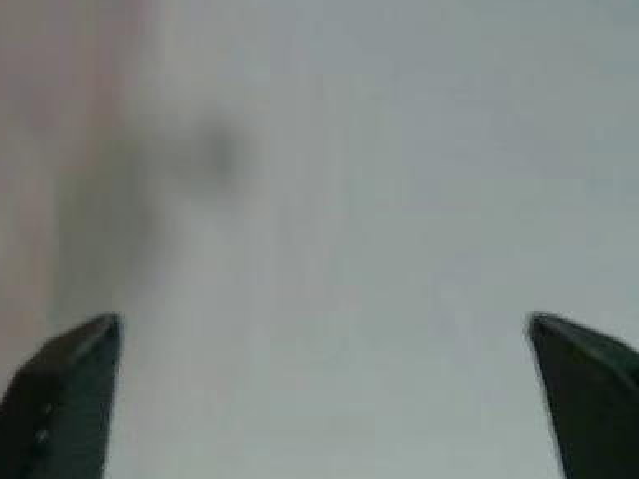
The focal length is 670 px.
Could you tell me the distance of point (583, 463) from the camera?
0.096 meters

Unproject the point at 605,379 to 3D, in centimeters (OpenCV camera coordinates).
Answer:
(3.8, 1.9, 9.1)

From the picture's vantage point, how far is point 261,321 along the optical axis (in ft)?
1.015

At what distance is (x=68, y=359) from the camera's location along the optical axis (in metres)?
0.087

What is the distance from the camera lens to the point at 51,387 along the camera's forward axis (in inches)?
3.14

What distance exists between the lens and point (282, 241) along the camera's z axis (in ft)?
1.074

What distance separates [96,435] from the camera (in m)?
0.094

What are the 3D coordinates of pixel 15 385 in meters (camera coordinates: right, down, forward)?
(-0.037, 0.018, 0.079)

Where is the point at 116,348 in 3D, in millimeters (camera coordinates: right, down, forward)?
(-33, 18, 107)

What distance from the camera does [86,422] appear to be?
0.291 ft

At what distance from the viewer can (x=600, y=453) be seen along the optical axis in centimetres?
9.1

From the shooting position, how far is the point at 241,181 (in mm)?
325
